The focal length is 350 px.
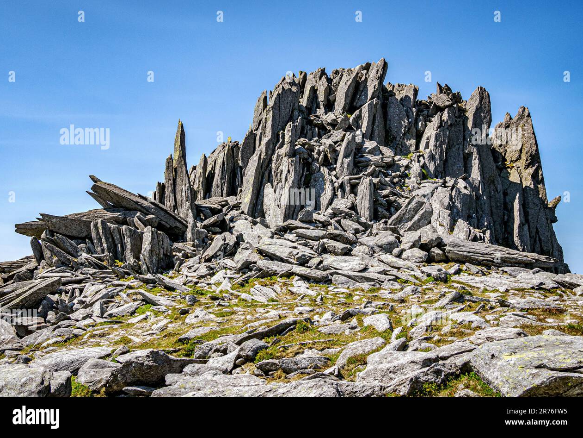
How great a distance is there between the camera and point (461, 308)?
21.7 metres

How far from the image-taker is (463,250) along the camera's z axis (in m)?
37.7

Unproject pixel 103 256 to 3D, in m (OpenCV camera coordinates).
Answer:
(-22.21, 4.39, 40.83)

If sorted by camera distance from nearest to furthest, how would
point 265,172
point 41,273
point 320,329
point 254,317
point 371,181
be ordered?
point 320,329, point 254,317, point 41,273, point 371,181, point 265,172

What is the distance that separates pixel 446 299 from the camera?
23.9 metres

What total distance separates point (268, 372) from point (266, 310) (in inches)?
472

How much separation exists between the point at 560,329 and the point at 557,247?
61.2 metres

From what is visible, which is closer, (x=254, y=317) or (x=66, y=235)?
(x=254, y=317)

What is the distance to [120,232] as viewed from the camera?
43.2 m

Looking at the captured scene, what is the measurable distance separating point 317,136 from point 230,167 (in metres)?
17.9

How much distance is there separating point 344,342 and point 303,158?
44729 millimetres

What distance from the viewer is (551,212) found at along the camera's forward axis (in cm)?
6912

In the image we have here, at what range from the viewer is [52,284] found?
31.4 meters

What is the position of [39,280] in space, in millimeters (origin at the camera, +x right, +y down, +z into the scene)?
(-24199, 5912, 33134)

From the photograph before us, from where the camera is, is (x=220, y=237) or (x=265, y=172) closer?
(x=220, y=237)

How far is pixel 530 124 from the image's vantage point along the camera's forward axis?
7243 centimetres

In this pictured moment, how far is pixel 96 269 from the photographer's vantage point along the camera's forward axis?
3790cm

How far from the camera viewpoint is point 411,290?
94.0 ft

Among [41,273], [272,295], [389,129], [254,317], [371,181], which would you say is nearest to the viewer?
[254,317]

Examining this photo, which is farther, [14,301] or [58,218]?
[58,218]

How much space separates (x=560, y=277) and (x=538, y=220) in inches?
1643

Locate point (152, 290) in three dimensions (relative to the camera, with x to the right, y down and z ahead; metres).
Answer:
(-13.56, 6.93, 33.84)
